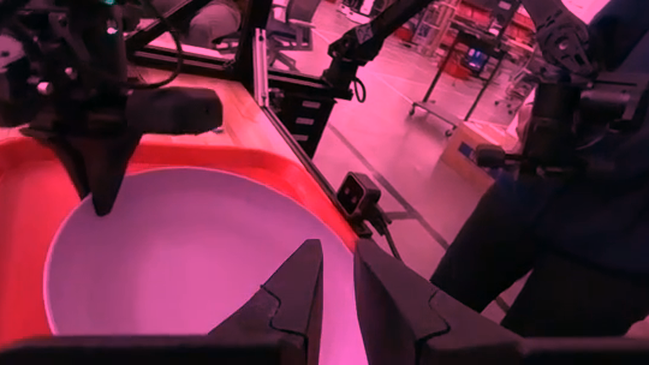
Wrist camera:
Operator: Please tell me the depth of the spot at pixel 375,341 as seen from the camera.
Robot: 8.4 cm
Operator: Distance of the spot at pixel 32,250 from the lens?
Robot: 29.8 cm
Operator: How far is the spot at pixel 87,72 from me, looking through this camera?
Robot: 24.0 cm
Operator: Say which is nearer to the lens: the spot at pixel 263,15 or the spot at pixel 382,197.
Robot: the spot at pixel 263,15
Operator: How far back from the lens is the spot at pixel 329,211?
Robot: 46.5 cm
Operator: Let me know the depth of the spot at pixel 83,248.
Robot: 26.8 cm
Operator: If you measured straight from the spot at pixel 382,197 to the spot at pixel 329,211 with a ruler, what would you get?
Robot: 198.2 cm
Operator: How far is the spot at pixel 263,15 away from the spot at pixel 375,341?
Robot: 75.0 cm
